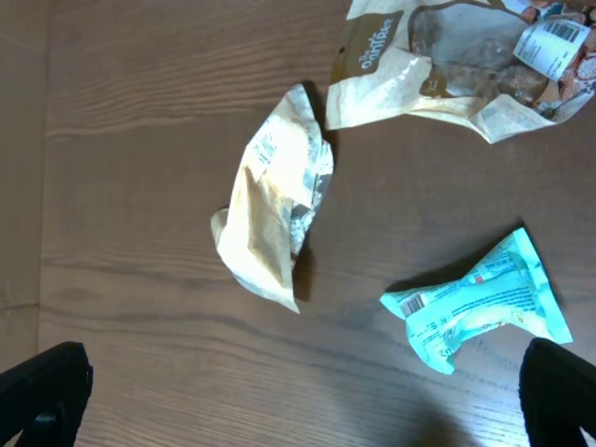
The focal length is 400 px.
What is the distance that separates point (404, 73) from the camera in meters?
0.337

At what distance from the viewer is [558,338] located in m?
0.298

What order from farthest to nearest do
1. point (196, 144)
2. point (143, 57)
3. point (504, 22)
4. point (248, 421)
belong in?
point (143, 57) → point (196, 144) → point (248, 421) → point (504, 22)

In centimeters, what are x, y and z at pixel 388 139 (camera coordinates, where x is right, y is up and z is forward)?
(8.4, 7.9, 38.3)

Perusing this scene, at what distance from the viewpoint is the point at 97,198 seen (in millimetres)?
548

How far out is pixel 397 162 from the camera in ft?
1.241

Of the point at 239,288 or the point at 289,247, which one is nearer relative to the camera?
the point at 289,247

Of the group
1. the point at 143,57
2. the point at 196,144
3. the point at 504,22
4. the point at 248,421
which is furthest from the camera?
the point at 143,57

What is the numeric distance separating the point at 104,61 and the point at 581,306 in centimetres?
61.6

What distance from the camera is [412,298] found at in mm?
335

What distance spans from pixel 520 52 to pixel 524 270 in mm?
165

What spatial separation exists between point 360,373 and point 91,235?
1.333ft

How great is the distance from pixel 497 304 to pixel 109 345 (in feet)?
1.544

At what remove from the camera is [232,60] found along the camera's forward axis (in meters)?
0.460

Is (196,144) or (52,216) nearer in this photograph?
(196,144)

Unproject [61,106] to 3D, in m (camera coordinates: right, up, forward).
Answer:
(-0.357, 0.177, 0.588)

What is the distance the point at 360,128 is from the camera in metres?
0.394

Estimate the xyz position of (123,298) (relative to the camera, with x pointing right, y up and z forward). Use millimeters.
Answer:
(-230, -99, 520)

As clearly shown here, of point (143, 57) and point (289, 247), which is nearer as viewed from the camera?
point (289, 247)

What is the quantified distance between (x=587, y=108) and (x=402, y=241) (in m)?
0.175

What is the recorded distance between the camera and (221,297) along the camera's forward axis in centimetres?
45.6

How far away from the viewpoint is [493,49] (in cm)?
31.4

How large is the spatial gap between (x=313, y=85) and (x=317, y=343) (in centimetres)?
26.3
